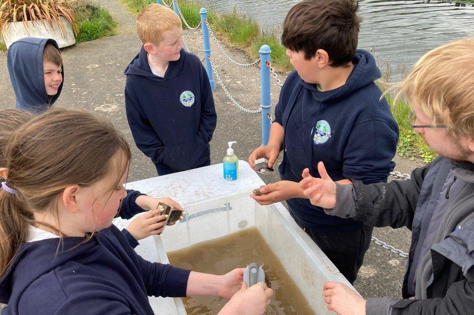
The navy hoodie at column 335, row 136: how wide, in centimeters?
42.3cm wide.
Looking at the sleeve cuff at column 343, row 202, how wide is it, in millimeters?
Around 103mm across.
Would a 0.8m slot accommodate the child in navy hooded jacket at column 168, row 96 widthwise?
Yep
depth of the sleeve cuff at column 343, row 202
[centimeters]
The depth is 148.0cm.
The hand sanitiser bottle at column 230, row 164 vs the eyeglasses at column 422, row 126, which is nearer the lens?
The eyeglasses is closer to the camera.
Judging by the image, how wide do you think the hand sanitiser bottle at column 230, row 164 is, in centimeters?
Best guess: 6.4cm.
